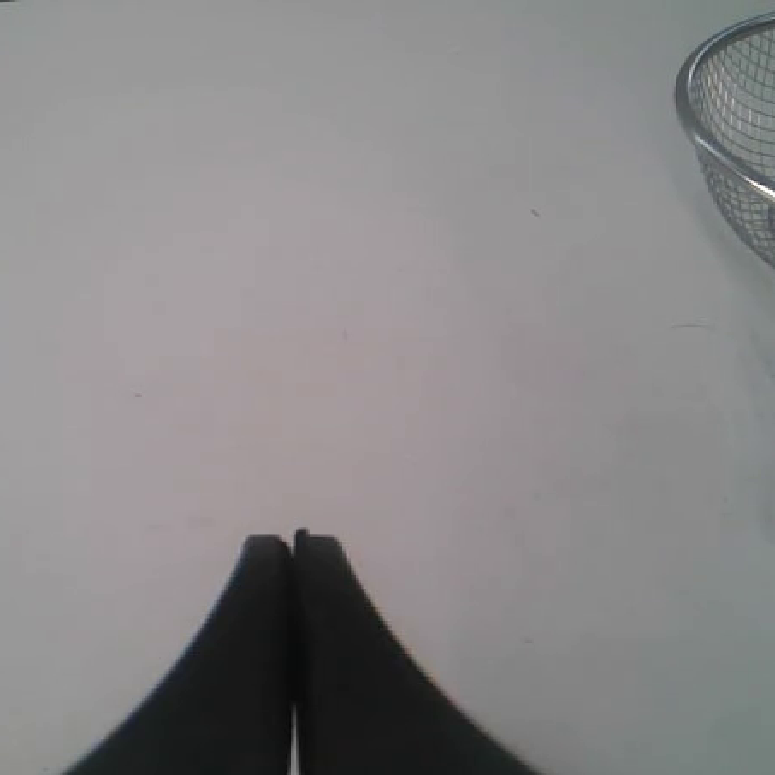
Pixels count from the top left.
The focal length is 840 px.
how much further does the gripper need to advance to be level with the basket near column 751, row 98 Approx. 32.1 cm.
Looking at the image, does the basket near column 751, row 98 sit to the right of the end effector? yes
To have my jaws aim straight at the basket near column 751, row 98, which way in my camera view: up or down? I'd say up.
